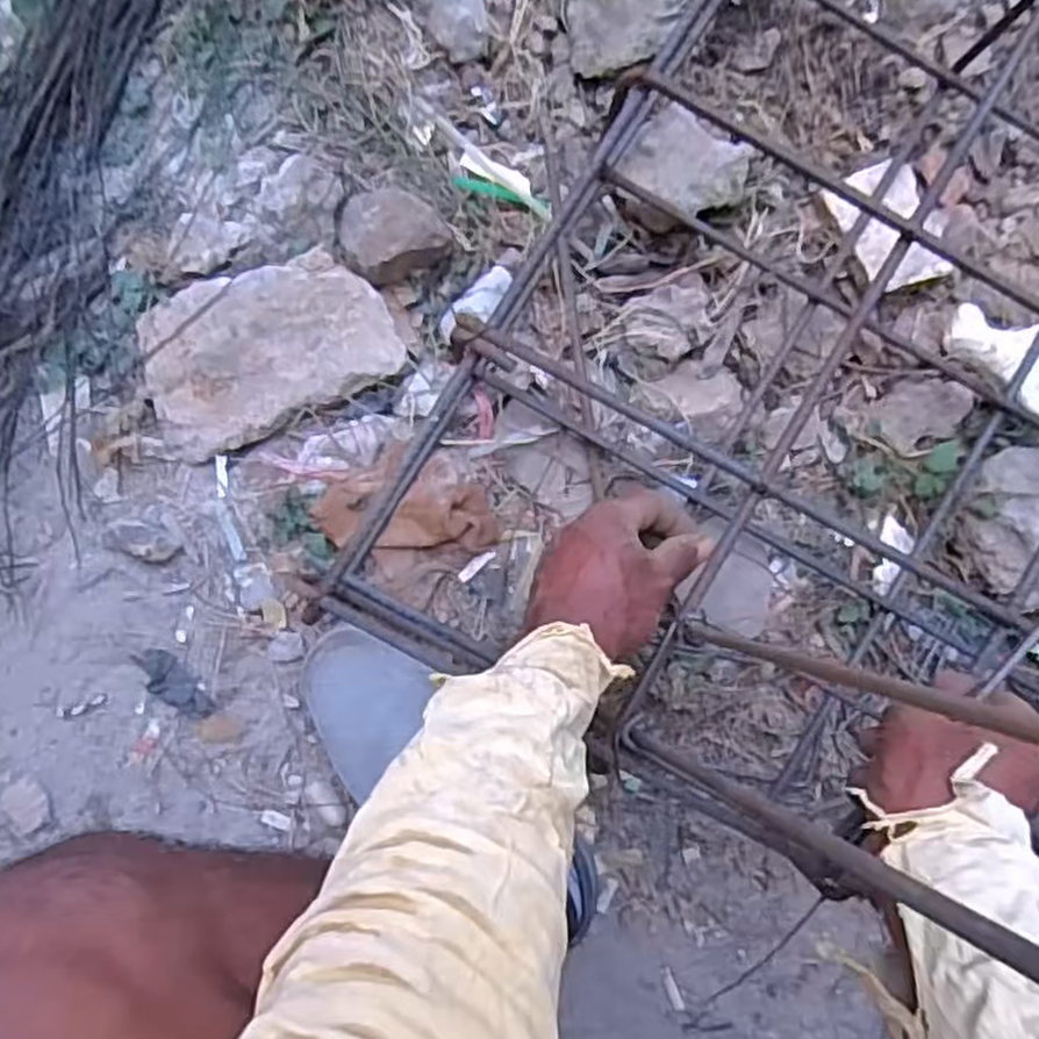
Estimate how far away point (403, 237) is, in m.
0.632
